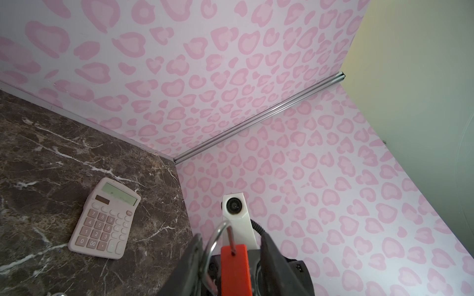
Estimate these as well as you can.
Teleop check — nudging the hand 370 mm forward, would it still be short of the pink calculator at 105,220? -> No
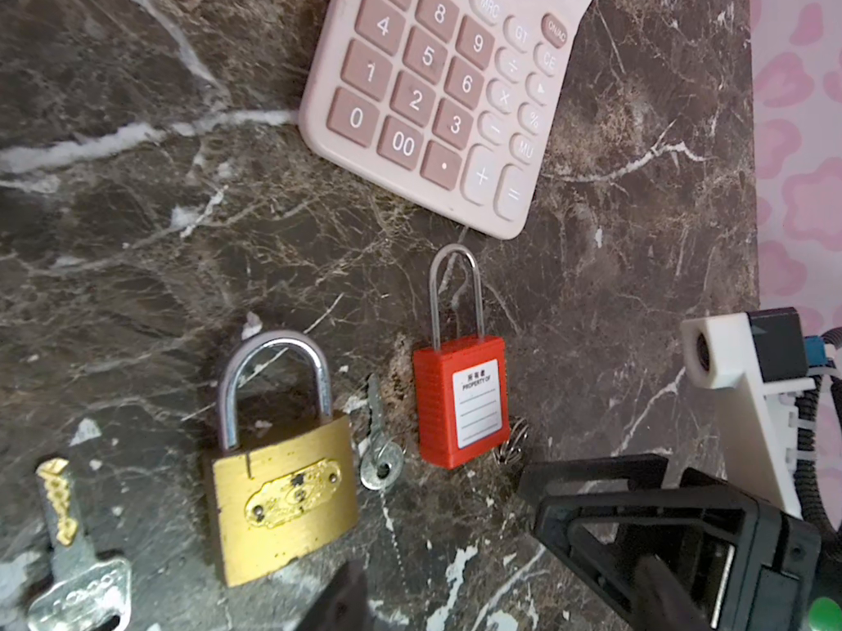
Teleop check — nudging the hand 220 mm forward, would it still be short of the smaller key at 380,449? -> No
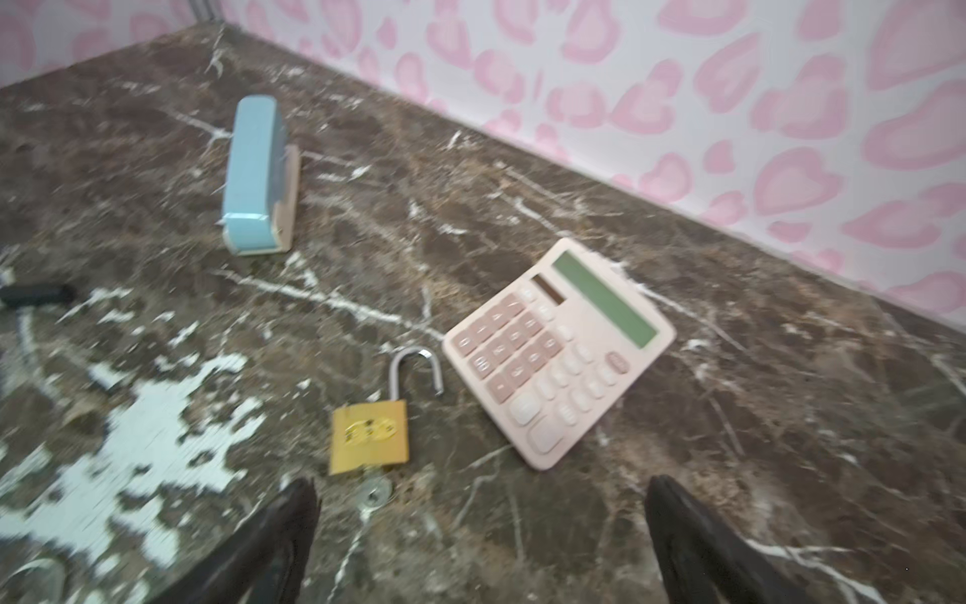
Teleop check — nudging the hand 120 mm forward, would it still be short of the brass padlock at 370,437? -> No
